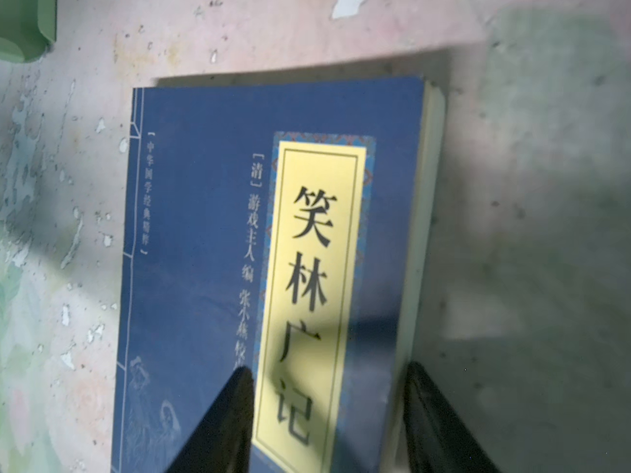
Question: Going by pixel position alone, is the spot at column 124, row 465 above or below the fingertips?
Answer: below

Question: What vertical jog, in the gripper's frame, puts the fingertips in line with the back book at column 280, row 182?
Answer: up: 46 millimeters

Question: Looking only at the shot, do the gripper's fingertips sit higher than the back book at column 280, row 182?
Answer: nope

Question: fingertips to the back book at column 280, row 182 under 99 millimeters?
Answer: yep

